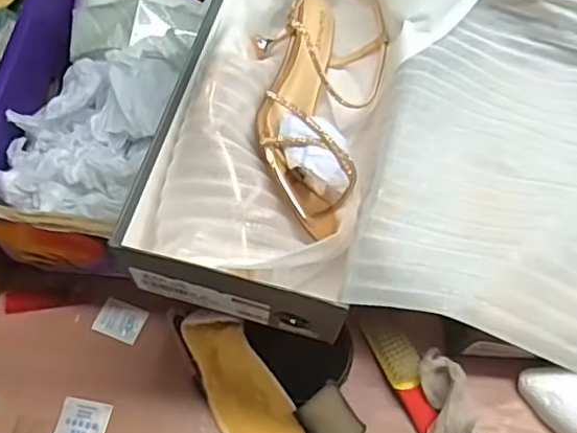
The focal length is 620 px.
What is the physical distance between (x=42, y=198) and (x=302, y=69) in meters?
0.24

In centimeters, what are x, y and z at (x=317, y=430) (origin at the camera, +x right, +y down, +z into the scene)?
(2.5, 18.7, 54.6)

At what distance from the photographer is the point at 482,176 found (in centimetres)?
41.3

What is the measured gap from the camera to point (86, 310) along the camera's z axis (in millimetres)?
614

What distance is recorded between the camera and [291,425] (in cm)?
54.7

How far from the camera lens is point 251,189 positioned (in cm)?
43.0

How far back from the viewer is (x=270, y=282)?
455 millimetres

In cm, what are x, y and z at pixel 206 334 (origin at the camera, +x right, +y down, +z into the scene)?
(-7.7, 11.1, 58.7)

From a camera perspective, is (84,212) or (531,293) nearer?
(531,293)

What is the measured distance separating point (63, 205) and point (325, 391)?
0.904ft

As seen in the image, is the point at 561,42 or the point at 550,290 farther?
the point at 561,42

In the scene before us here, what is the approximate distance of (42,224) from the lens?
0.49m

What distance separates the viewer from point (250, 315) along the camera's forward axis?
44.0cm

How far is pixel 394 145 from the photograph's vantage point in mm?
421

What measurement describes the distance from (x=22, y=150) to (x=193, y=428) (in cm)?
29.5

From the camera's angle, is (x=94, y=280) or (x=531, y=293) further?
(x=94, y=280)

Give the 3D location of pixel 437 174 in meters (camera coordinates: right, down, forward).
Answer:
(0.099, -0.028, 0.415)

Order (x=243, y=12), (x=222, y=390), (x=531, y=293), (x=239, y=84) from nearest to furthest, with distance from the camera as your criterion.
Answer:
1. (x=531, y=293)
2. (x=239, y=84)
3. (x=243, y=12)
4. (x=222, y=390)

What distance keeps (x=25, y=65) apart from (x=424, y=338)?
1.500 feet

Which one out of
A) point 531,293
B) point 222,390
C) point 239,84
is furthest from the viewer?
point 222,390

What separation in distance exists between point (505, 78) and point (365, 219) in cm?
16.2

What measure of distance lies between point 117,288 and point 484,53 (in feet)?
1.30

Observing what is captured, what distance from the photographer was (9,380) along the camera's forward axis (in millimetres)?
582
